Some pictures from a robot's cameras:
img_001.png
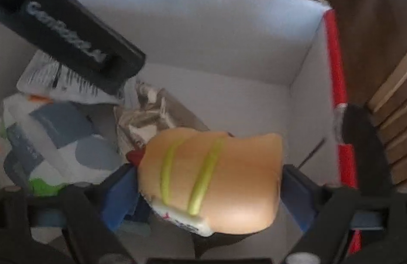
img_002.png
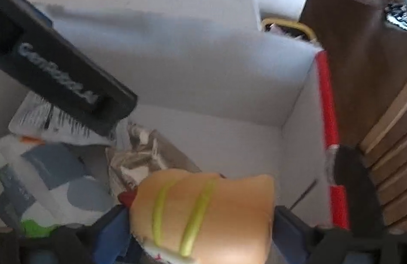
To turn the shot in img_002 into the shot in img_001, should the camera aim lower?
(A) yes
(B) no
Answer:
(A) yes
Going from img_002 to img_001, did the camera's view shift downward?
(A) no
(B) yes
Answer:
(B) yes
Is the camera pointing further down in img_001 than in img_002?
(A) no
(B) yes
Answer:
(B) yes
